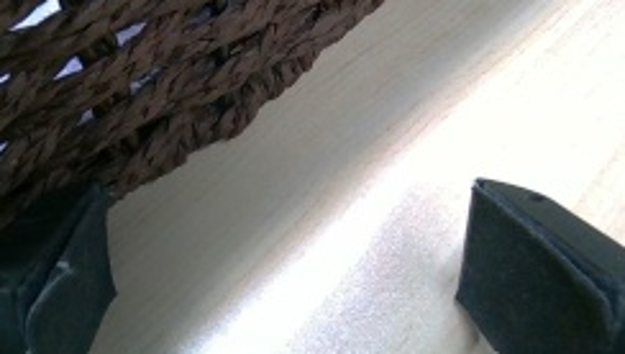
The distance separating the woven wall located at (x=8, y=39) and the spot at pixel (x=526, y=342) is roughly 7.8cm.
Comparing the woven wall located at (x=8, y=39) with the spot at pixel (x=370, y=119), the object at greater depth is the spot at pixel (x=370, y=119).
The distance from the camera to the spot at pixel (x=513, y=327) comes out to 8.6cm.
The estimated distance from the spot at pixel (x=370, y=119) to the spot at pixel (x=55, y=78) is 7.9cm.
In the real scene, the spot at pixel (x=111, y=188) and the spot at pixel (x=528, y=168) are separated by 8.9cm, point to point.
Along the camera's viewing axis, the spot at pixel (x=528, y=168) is 12.9cm out.
